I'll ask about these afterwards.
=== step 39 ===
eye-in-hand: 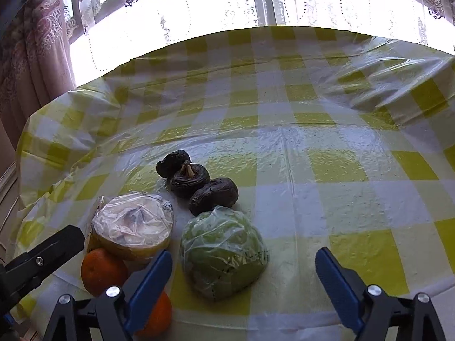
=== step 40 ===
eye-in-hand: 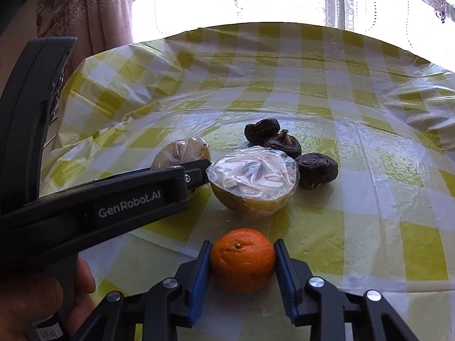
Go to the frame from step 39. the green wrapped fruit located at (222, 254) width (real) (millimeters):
54
